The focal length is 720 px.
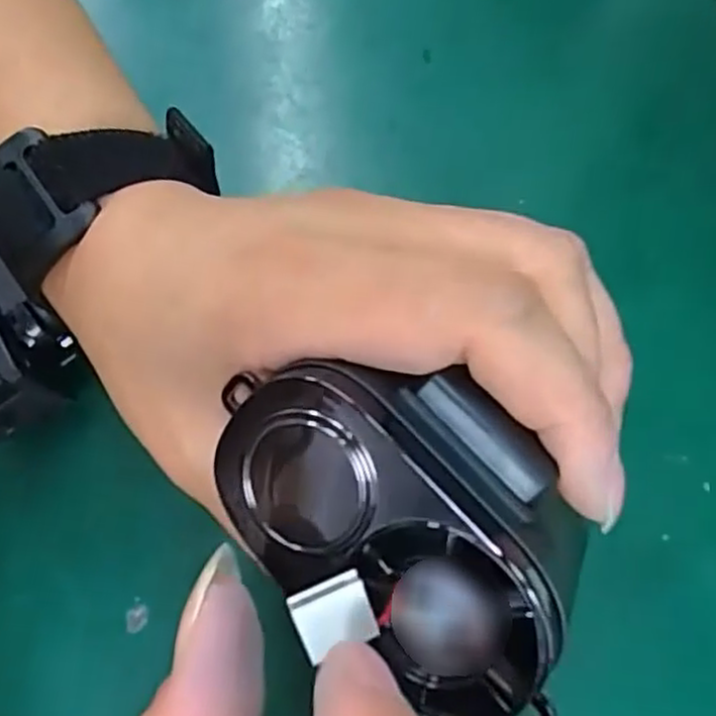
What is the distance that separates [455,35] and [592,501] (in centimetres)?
20.9

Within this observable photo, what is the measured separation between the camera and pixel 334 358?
13.1cm

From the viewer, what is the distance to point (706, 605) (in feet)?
0.76

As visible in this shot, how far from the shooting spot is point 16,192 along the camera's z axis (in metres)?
0.17

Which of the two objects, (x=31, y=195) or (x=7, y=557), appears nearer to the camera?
(x=31, y=195)

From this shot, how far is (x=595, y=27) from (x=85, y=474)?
0.26 meters

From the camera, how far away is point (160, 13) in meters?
0.28

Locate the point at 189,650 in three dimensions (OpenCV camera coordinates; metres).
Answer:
(-0.026, 0.044, 0.114)

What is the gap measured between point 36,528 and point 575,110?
243mm

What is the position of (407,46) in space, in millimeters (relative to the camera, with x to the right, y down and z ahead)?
(19, -123, 274)

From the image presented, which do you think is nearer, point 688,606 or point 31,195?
point 31,195

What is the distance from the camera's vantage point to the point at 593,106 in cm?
27.4

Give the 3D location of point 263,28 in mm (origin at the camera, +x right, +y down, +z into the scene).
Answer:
(-38, -131, 272)

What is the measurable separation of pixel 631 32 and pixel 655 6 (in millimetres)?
15

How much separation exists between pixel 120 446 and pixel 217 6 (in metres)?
0.18

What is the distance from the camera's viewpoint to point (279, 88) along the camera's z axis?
26.7cm

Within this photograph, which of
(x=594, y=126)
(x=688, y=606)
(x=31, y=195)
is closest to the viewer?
(x=31, y=195)

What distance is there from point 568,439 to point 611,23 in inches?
8.96

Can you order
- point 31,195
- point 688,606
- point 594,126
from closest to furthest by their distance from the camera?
point 31,195, point 688,606, point 594,126

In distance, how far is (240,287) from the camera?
137 millimetres

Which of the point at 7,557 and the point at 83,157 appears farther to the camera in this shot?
the point at 7,557

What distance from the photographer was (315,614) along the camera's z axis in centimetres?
12.0

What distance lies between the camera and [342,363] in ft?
0.43
